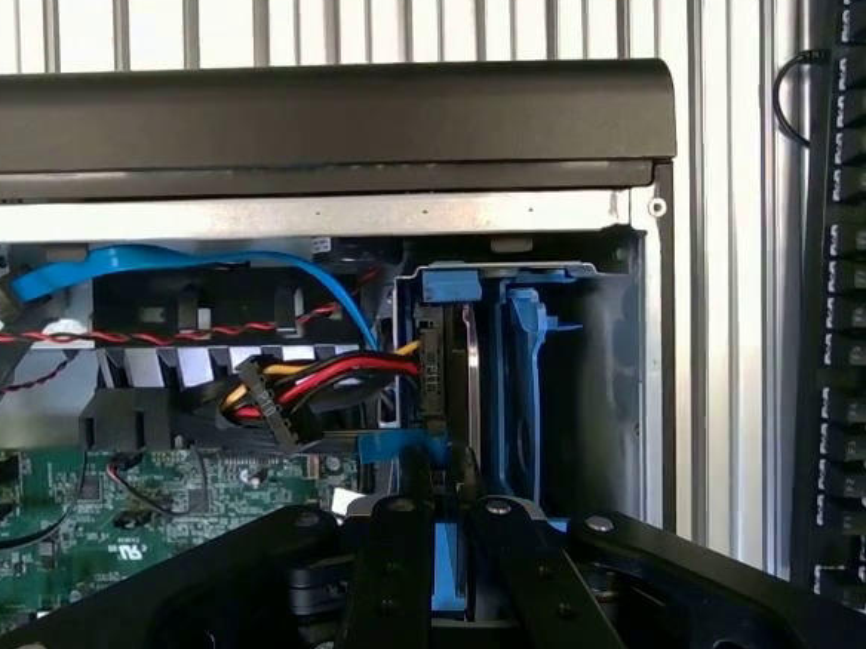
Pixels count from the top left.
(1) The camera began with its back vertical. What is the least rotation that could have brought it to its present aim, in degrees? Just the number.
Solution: 85
